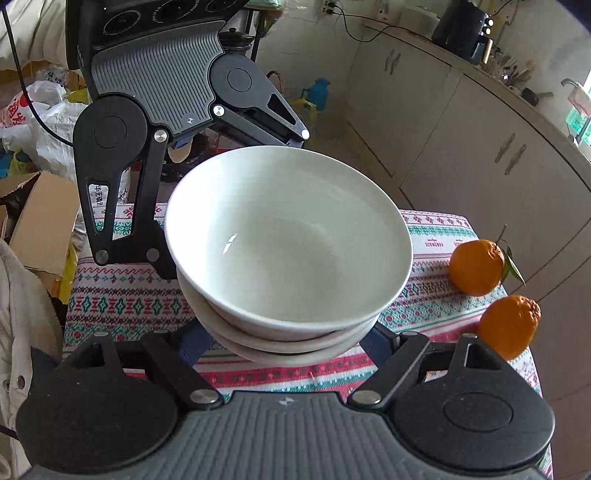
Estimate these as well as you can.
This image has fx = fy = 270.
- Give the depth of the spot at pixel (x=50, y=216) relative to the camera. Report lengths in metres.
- It's 0.526 m away.
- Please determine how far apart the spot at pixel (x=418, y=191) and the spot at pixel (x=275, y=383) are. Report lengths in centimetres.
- About 121.6 cm, straight-line.
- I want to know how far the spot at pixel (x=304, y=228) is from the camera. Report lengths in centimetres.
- The depth is 15.4 cm.
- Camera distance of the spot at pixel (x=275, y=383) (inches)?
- About 8.3 in.
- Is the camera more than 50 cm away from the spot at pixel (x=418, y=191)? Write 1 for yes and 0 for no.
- 1
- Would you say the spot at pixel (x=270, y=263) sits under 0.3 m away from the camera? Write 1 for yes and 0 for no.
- 1
